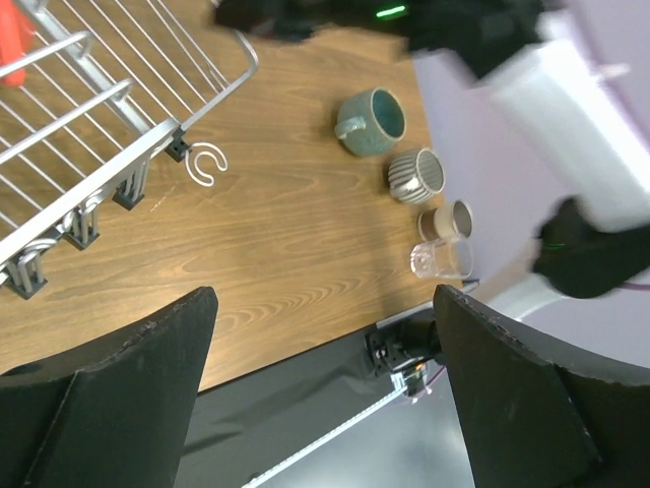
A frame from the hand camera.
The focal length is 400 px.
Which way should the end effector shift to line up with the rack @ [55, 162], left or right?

left

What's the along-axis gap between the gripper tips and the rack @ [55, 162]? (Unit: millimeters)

Around 220 millimeters forward.

